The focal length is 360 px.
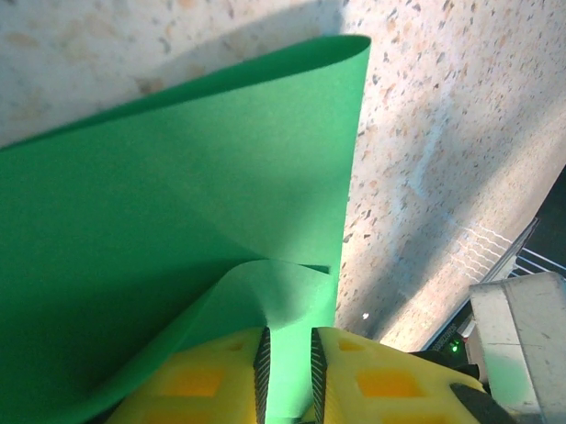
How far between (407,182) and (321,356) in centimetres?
6.8

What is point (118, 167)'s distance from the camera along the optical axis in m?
0.046

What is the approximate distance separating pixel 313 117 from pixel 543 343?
0.079 m

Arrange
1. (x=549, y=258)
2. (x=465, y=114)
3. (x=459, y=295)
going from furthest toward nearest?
(x=549, y=258), (x=459, y=295), (x=465, y=114)

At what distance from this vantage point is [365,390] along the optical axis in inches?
2.49

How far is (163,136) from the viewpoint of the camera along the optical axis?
0.156 feet

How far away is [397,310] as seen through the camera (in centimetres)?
19.4

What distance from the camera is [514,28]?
11.8cm

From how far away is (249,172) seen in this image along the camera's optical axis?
0.062 metres

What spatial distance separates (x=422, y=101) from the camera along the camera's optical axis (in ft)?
0.319

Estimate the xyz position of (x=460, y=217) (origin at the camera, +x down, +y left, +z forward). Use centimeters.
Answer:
(0.3, -9.7, 19.3)

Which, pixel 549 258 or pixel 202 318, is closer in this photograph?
pixel 202 318

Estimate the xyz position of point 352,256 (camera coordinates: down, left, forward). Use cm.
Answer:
(1.4, -2.2, 11.5)

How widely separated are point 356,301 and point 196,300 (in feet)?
0.283

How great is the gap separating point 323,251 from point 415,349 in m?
0.272

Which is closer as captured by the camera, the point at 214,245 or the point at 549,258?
the point at 214,245

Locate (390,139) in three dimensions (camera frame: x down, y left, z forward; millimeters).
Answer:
(-19, -29, 95)

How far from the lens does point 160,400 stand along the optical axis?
0.057 m

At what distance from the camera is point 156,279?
6.0 centimetres

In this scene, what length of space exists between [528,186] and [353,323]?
26.9 cm

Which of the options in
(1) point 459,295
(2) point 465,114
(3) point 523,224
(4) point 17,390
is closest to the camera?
(4) point 17,390

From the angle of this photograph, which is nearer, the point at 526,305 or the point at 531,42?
the point at 526,305

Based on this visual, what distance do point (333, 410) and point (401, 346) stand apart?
0.229 metres
